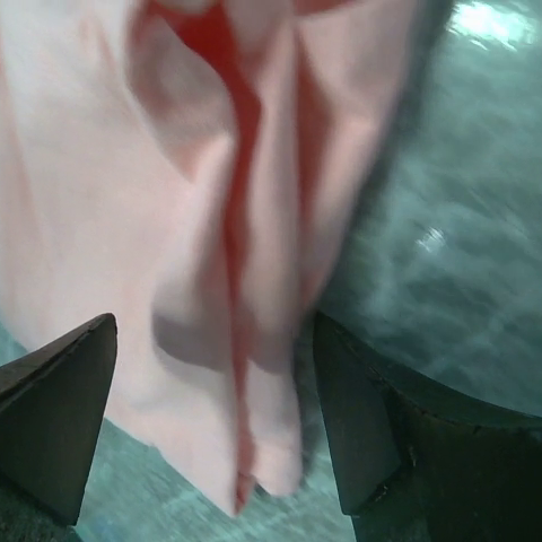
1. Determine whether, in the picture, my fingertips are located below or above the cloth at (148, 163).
Below
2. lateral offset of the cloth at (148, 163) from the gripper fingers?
Left 2.0 cm
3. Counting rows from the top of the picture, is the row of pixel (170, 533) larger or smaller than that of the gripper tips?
Larger
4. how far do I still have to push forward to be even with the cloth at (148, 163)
3.0 cm
